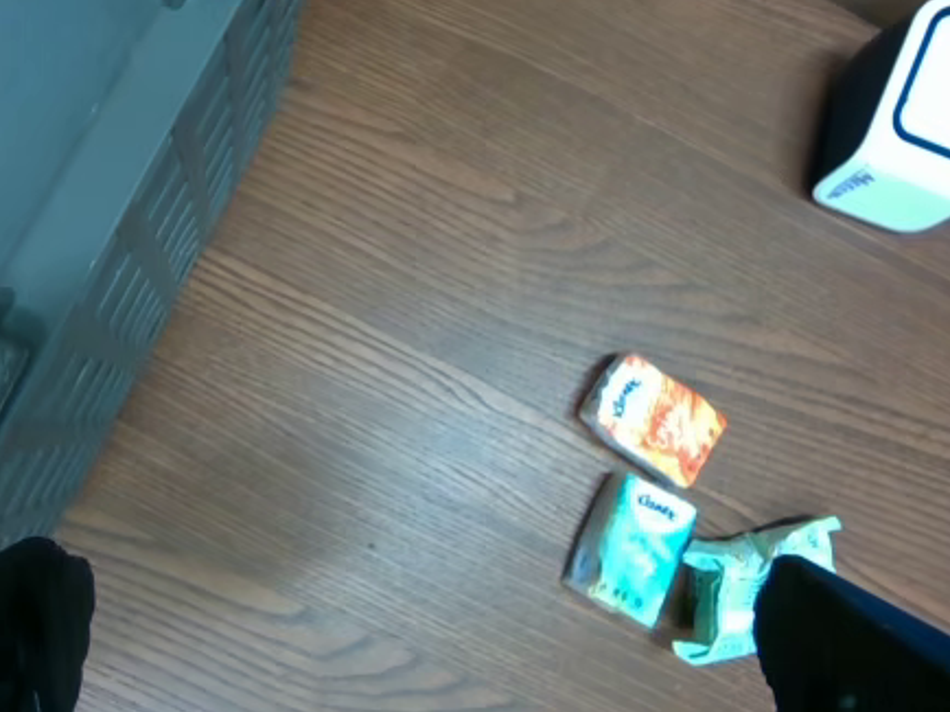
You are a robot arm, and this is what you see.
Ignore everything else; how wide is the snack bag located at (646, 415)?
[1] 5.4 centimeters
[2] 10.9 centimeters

1

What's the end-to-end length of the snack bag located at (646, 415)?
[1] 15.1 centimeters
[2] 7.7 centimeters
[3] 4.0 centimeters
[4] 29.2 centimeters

2

